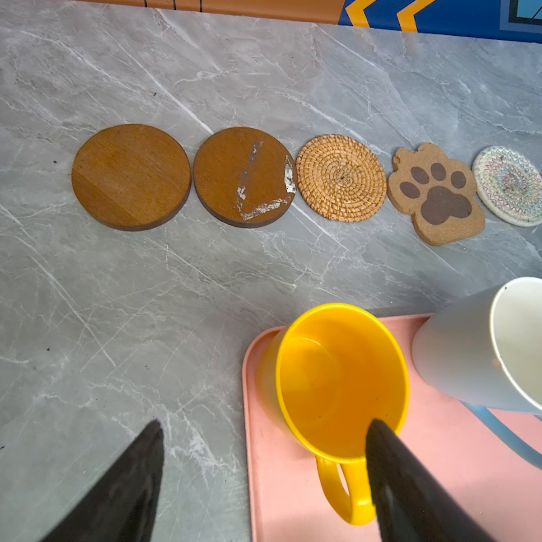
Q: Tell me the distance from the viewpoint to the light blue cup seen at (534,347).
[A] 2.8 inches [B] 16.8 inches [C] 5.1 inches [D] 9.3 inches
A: D
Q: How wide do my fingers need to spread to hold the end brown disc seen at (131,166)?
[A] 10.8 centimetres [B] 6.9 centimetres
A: A
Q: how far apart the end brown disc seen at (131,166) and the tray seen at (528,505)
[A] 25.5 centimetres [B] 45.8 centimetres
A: B
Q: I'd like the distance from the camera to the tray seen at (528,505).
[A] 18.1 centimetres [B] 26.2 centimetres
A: B
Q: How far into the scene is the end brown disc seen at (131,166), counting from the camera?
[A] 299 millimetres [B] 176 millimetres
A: A
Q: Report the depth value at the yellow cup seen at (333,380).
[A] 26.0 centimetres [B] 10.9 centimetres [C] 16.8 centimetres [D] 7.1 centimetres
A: A
